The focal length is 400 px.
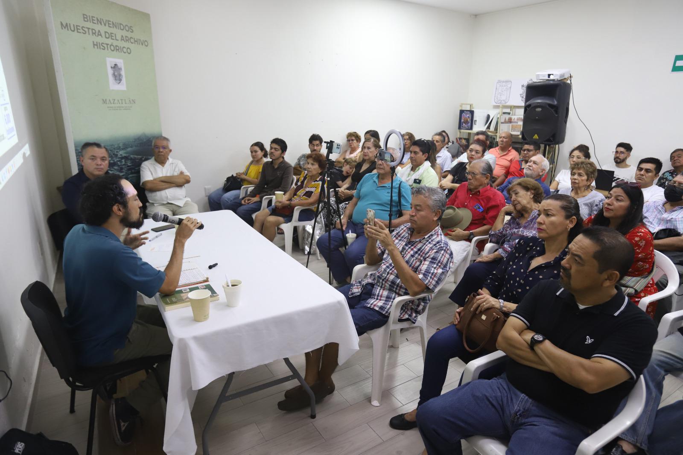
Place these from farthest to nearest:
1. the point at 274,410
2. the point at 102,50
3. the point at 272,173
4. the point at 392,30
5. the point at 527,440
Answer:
the point at 392,30 > the point at 272,173 > the point at 102,50 > the point at 274,410 > the point at 527,440

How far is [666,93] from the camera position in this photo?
15.8ft

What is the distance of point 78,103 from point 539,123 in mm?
5117

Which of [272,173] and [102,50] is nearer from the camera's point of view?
[102,50]

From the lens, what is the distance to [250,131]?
5.30m

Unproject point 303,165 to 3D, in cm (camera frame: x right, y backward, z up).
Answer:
(-52, -539, 84)

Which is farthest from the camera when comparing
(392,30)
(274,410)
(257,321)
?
(392,30)

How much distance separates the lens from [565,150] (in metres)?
5.85

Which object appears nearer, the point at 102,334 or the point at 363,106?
the point at 102,334

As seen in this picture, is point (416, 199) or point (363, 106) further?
point (363, 106)

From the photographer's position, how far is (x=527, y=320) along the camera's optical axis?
59.4 inches

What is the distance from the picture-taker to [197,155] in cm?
500

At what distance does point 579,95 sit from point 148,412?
247 inches

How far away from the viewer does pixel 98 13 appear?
11.7ft

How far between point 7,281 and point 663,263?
11.0ft

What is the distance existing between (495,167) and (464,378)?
13.8 ft

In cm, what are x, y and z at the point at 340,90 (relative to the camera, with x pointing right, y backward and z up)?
(-2, -585, 201)

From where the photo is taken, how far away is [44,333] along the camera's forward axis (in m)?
1.40

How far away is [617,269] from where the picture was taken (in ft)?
4.32

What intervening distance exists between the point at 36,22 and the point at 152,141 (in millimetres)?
1469

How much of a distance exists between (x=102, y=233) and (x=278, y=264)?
81 cm

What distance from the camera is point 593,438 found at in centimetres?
119

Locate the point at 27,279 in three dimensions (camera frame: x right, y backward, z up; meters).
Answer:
(-1.83, -2.33, -0.30)
